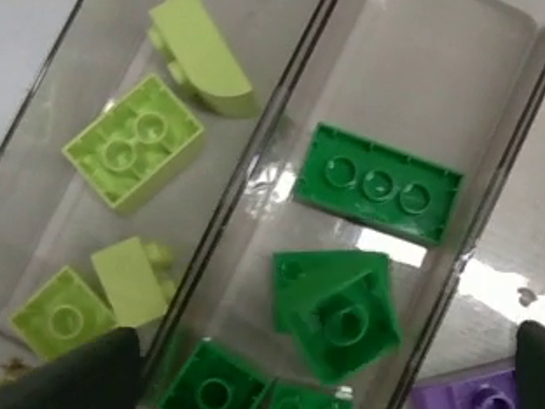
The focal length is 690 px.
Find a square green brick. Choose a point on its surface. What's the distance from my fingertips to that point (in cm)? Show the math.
Where the fingertips would meet: at (326, 339), depth ≈ 14.9 cm
Square green brick: at (65, 313), depth ≈ 26.5 cm
Ahead = object depth - fingertip depth = 26.5 - 14.9 = 11.6 cm
Right of the fingertips ≈ -10.5 cm
Down from the fingertips ≈ 0.6 cm
Total distance = √(ahead² + right² + down²) = √(11.6² + (-10.5)² + 0.6²) = 15.7 cm
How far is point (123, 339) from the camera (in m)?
0.139
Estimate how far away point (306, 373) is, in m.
0.284
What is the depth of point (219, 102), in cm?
26.9
